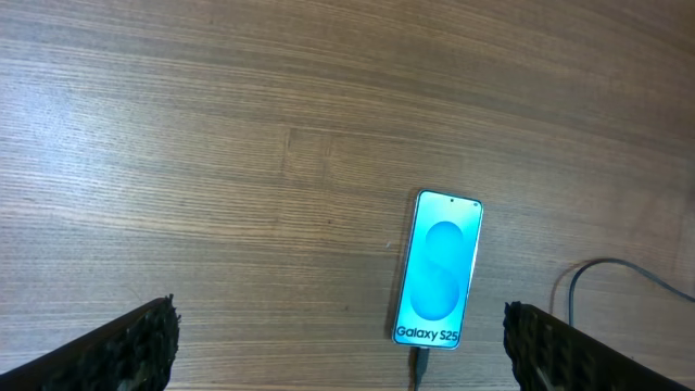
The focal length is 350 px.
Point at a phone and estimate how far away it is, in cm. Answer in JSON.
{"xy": [447, 217], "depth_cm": 33.4}
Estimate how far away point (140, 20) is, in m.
0.273
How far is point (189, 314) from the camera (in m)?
0.285
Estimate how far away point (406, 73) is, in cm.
33.1
